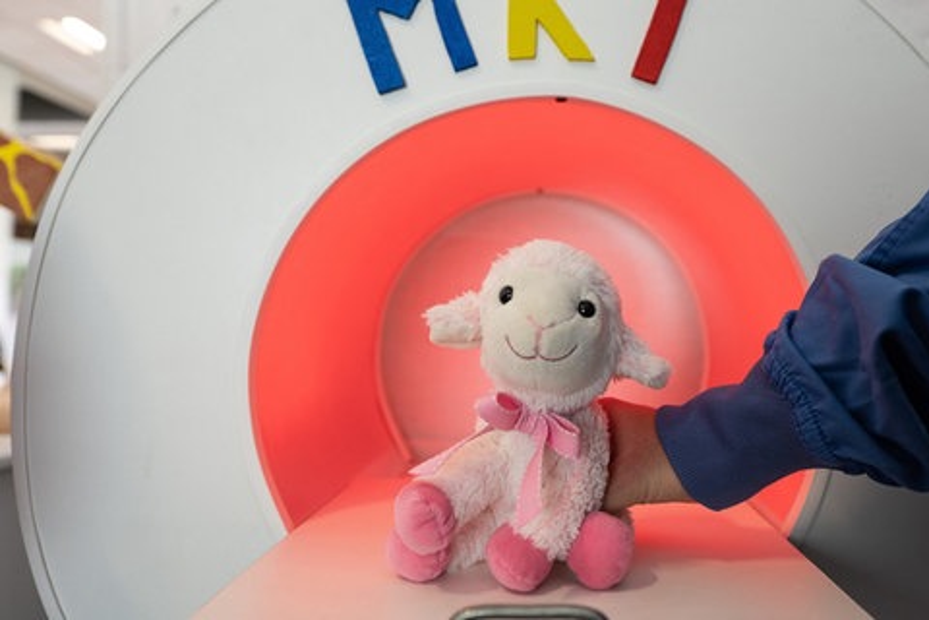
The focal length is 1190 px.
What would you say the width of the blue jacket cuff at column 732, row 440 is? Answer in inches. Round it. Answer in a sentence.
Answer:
Measured across, the blue jacket cuff at column 732, row 440 comes to 3 inches.
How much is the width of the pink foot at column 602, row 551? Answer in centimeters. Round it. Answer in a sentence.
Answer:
The real width of the pink foot at column 602, row 551 is roughly 4 centimeters.
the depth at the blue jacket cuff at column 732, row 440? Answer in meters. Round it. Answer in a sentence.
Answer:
The distance from the camera to the blue jacket cuff at column 732, row 440 is 0.77 meters.
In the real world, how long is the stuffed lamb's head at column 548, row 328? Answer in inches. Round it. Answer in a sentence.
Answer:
The longest visible dimension of the stuffed lamb's head at column 548, row 328 is 6 inches.
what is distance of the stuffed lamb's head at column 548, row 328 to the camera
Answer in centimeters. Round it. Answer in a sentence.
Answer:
The stuffed lamb's head at column 548, row 328 is at a depth of 74 centimeters.
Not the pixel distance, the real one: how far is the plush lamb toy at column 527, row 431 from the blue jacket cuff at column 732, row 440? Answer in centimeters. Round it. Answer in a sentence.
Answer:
In the real scene, the plush lamb toy at column 527, row 431 and the blue jacket cuff at column 732, row 440 are separated by 13 centimeters, point to point.
